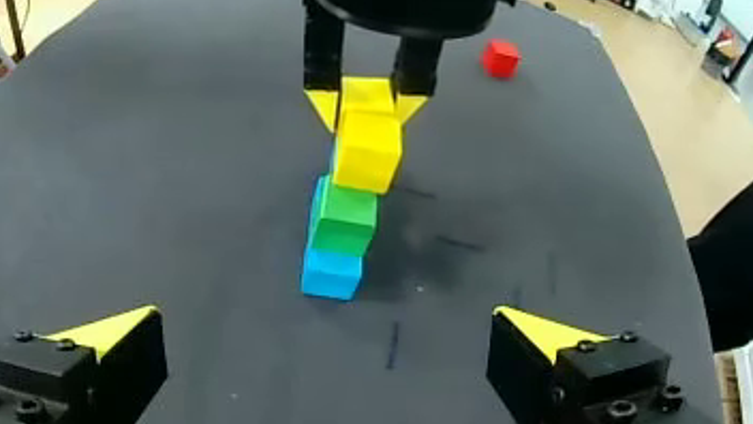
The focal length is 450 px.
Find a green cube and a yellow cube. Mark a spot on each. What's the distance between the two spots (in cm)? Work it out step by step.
Green cube: at (341, 213), depth: about 23.3 cm
Yellow cube: at (369, 138), depth: about 23.2 cm
Offset across the image: about 4.1 cm
Depth offset = 23.3 - 23.2 = 0.1 cm
Total distance = sqrt(offset across the image^2 + depth offset^2) = sqrt(4.1^2 + 0.1^2) = 4.1 cm
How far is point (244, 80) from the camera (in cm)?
39.0
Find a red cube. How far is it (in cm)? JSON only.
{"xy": [497, 58], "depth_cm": 46.6}
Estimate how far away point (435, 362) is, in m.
0.240
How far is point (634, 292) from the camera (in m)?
0.297
